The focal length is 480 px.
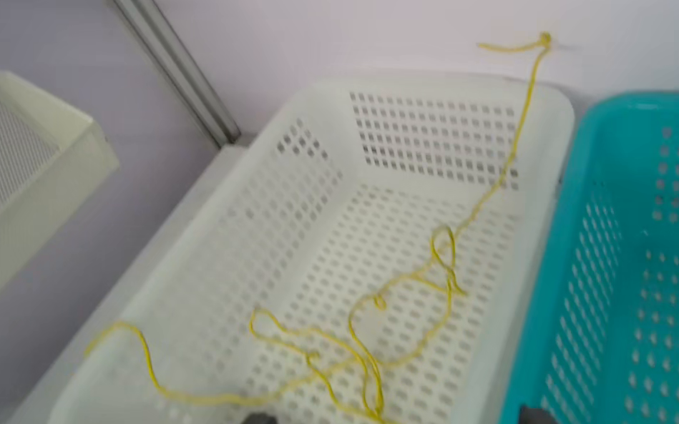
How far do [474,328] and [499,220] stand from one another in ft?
0.315

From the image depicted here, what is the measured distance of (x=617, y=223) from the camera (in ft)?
1.105

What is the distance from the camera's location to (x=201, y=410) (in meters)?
0.413

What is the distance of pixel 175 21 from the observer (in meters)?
0.571

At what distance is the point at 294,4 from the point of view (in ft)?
1.468

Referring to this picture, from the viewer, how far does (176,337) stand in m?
0.396

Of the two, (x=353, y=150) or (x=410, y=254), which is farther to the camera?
(x=353, y=150)

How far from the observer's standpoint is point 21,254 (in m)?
0.406

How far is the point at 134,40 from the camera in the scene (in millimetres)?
580

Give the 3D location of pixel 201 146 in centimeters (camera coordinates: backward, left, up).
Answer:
(-67.9, 18.4, 8.8)

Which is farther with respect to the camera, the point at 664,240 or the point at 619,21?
the point at 664,240

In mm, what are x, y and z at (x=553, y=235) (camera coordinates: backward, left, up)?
(-273, -126, -12)

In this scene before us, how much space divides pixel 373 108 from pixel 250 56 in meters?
0.179

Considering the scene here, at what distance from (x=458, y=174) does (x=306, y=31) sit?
0.199 meters

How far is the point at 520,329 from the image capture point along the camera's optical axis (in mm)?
255

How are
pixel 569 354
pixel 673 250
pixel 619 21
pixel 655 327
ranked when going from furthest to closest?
pixel 673 250, pixel 655 327, pixel 619 21, pixel 569 354

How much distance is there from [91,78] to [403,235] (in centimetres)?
38.3
